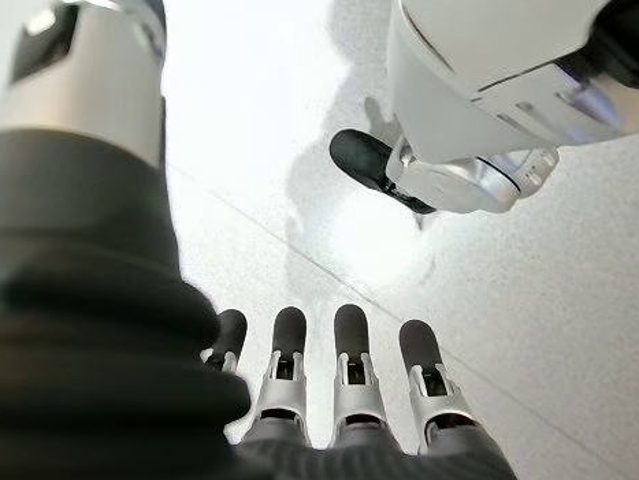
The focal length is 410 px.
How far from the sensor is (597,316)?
638 mm

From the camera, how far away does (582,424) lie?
2.174 ft

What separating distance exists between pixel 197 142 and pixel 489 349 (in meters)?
0.57

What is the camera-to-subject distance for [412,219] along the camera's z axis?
2.098 feet

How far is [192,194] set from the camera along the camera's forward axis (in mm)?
659

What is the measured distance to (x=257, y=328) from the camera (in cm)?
69.2

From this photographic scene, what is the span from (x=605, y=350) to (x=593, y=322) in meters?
0.05

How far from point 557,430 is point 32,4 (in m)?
0.97

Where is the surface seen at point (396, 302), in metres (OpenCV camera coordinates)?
(0.125, 0.104, 0.665)

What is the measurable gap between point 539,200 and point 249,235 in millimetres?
440

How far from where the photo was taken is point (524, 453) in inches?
26.66

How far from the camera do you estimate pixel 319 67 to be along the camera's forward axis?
0.63 metres

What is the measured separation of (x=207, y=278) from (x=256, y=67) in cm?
34.4

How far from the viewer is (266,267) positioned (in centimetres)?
67.5

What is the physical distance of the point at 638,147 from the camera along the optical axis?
597 mm

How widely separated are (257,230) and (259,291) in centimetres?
10.6

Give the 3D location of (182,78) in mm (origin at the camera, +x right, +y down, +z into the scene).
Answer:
(-209, -246, 627)

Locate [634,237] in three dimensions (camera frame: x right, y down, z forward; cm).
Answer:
(46.1, -0.3, 61.9)
